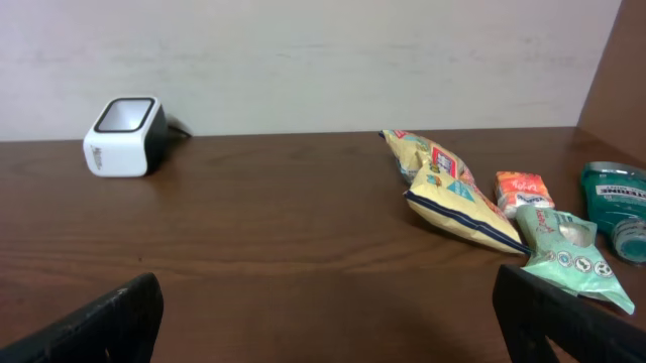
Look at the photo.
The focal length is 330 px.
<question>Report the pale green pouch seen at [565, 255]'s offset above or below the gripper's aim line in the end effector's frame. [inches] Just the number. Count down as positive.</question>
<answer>+4.4</answer>
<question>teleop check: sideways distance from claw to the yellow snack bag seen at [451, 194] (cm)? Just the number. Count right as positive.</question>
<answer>+12.8</answer>
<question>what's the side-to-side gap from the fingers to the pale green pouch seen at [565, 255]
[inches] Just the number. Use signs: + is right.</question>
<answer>+8.7</answer>
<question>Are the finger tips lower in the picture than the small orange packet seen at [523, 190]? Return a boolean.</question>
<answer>True</answer>
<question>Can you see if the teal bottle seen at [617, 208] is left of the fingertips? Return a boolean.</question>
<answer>False</answer>
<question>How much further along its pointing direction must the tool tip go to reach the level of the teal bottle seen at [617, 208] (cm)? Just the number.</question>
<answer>23.7</answer>
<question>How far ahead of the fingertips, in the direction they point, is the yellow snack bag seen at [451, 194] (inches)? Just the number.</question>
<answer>8.5</answer>
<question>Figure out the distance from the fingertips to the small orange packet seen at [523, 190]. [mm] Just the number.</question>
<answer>386</answer>
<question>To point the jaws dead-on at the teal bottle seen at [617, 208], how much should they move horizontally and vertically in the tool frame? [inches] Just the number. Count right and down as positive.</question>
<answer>(+12.6, +4.0)</answer>
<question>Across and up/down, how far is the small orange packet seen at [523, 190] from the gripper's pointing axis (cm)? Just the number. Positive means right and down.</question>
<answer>(+24.3, +10.2)</answer>
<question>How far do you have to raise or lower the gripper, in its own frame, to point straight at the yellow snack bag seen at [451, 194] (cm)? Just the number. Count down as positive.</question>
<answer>+7.5</answer>
